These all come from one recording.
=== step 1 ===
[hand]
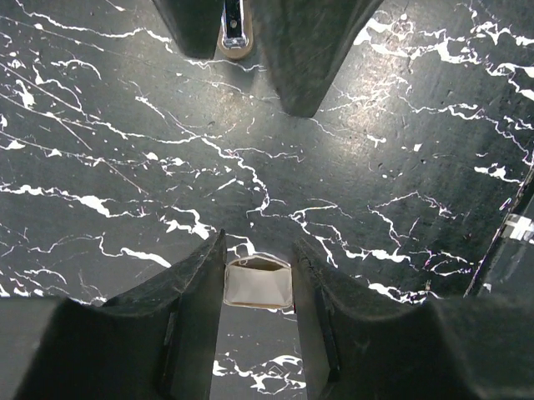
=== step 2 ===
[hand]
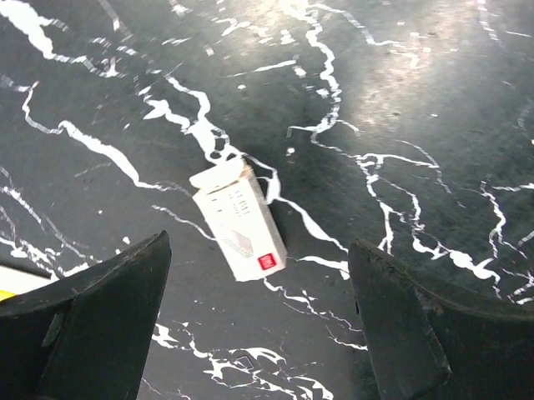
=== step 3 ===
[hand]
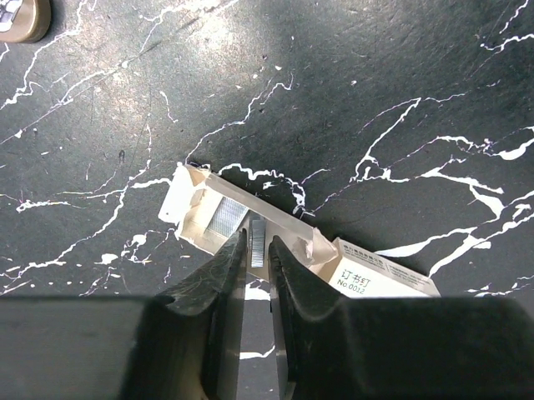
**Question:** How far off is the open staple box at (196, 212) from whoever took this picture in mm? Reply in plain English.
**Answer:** 141 mm.

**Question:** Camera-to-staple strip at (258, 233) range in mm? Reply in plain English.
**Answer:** Estimated at 152 mm.

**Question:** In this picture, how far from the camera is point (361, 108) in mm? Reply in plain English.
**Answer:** It's about 129 mm away.

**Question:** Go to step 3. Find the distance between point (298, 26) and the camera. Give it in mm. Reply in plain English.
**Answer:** Estimated at 117 mm.

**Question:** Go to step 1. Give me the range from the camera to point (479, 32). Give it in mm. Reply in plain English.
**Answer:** Approximately 242 mm.

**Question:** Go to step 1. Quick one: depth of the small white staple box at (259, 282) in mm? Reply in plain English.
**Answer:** It's about 138 mm away.

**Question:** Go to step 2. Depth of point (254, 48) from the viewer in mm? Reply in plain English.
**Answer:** Looks like 149 mm.

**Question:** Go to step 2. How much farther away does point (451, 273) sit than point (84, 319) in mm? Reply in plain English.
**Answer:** That's about 111 mm.

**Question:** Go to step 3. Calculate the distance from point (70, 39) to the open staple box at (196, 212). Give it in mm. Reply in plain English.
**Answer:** ~82 mm

